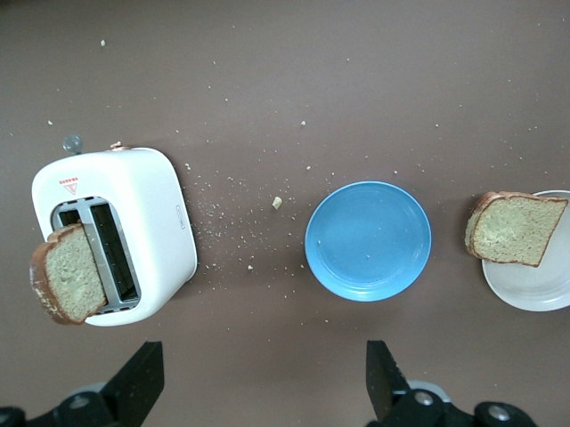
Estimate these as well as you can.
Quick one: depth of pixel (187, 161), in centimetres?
55.3
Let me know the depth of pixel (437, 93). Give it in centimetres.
51.0
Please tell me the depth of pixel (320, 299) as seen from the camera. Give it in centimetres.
59.1
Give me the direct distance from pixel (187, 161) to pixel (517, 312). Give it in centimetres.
60.2
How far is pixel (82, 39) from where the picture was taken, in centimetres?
52.2
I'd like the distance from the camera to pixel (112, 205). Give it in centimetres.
41.0
